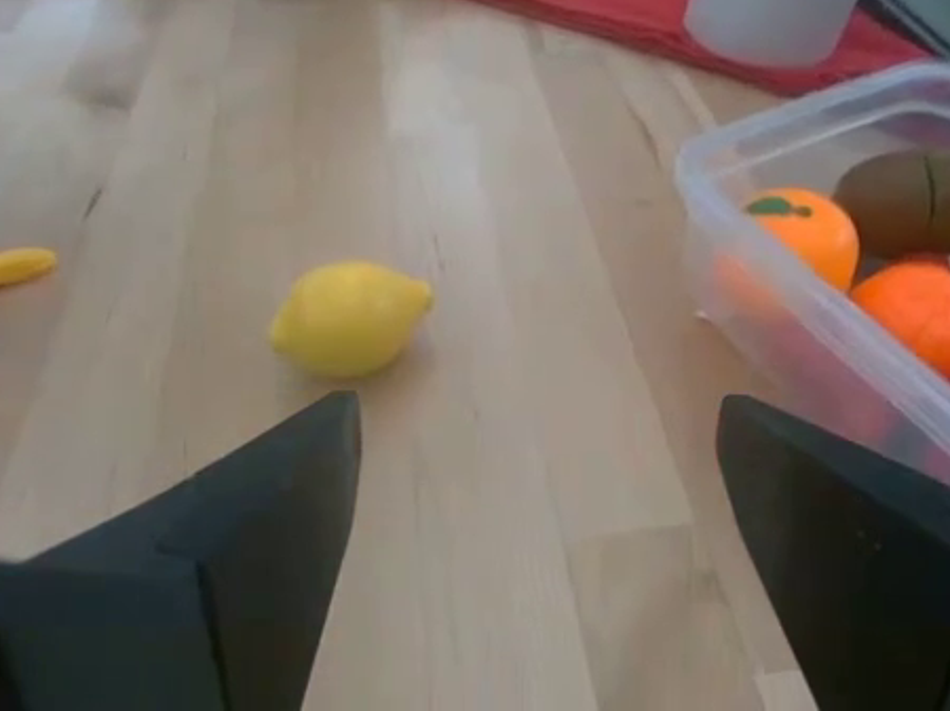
(1) I need the width of the lemon at (x=353, y=311).
Solution: Looks like 1.8 inches.
(2) Find the distance between the tupperware at (x=853, y=382) and the camera.
Solution: 8.8 inches, roughly.
